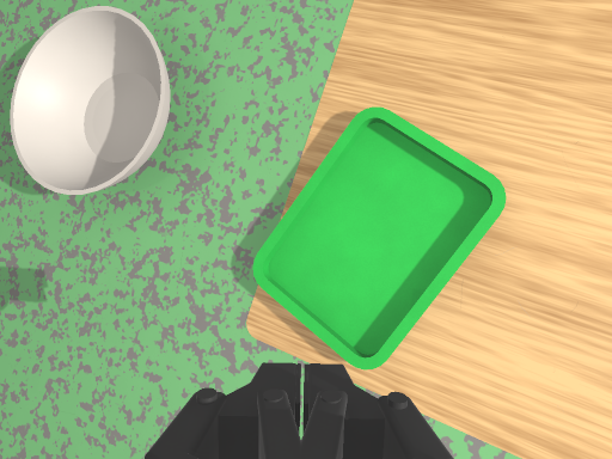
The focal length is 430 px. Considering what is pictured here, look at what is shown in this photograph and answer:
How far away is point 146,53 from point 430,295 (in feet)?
0.79

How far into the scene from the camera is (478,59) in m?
0.24

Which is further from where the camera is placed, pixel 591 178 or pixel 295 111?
pixel 295 111

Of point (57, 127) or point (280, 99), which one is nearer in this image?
point (280, 99)

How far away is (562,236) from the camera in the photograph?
22.4 centimetres

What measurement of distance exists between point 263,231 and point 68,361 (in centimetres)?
17.6

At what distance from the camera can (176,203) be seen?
0.973ft

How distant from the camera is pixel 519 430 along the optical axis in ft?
0.73

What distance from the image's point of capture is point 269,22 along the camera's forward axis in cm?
28.7

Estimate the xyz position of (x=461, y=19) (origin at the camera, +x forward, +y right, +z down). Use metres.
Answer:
(0.249, 0.090, -0.121)

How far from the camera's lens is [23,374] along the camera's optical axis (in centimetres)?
32.4

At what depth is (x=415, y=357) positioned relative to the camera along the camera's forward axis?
24.1 cm

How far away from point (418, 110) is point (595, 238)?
0.11 meters

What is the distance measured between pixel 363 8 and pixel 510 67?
9.5 centimetres

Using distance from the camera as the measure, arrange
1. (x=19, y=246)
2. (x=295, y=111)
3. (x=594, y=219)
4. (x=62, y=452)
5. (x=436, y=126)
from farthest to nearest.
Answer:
1. (x=19, y=246)
2. (x=62, y=452)
3. (x=295, y=111)
4. (x=436, y=126)
5. (x=594, y=219)

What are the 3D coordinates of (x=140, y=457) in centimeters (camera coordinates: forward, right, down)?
(28.8, -11.0, 15.2)

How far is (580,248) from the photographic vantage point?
0.22 meters
